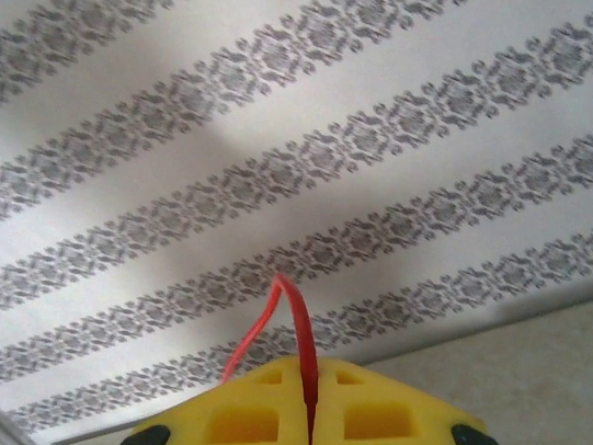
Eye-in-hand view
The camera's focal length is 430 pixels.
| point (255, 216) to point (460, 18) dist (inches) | 13.8 |
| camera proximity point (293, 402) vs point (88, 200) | point (293, 402) |
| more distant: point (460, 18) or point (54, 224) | point (54, 224) |
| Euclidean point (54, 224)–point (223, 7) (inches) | 15.9 |
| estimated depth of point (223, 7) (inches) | 19.2 |
